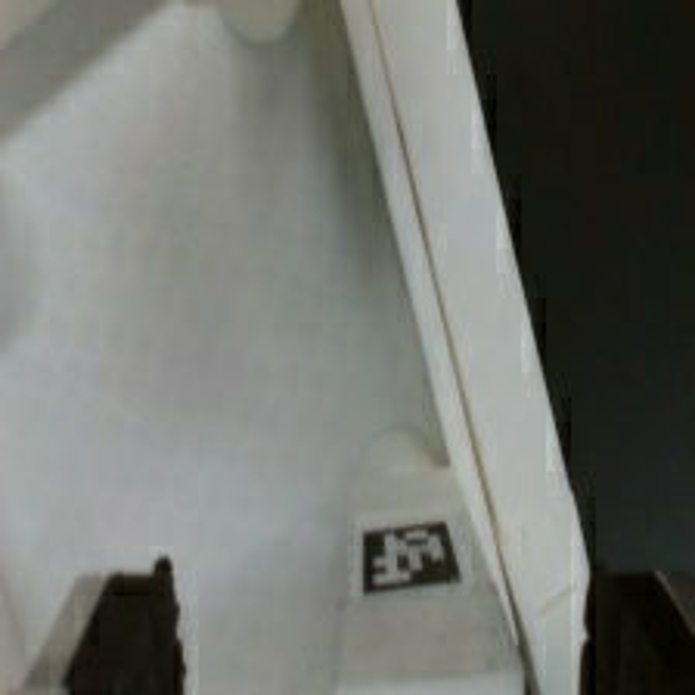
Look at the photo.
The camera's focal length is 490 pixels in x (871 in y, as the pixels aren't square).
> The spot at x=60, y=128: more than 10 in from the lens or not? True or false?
False
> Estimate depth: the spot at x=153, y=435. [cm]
16.4 cm
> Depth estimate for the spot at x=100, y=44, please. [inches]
6.1 in
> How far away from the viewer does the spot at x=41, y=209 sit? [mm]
160 mm
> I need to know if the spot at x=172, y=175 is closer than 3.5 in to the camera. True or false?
False
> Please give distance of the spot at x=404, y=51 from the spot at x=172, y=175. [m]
0.078 m
